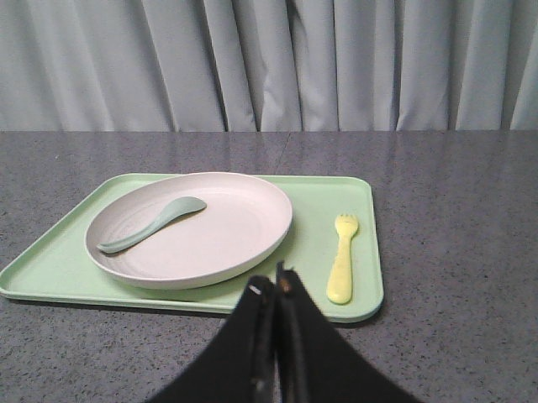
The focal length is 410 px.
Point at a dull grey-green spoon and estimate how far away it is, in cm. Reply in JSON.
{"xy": [152, 223], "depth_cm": 48.9}
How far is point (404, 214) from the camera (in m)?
0.497
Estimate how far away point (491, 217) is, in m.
0.479
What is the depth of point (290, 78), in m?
0.756
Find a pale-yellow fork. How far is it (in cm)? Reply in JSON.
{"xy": [344, 256], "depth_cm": 41.9}
